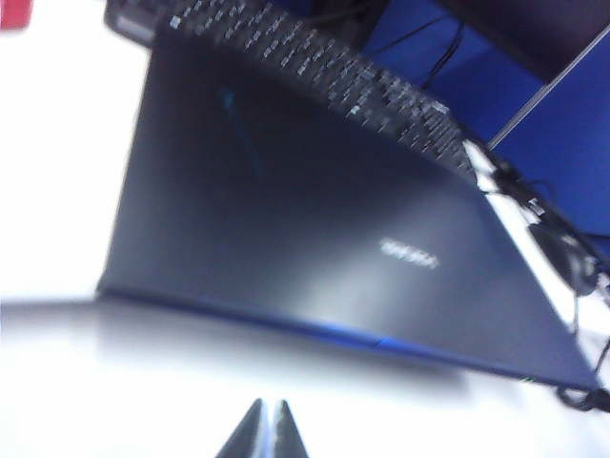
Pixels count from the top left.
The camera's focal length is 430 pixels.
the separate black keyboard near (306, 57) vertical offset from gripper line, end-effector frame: up: 18 mm
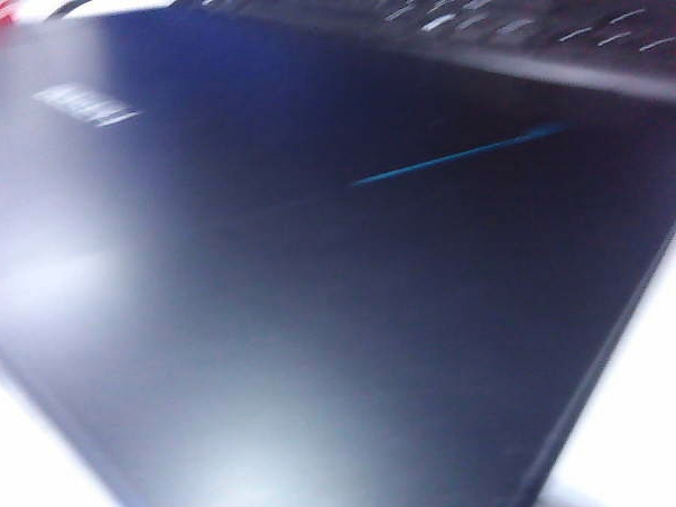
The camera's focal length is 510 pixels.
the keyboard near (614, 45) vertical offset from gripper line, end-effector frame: up: 43 mm
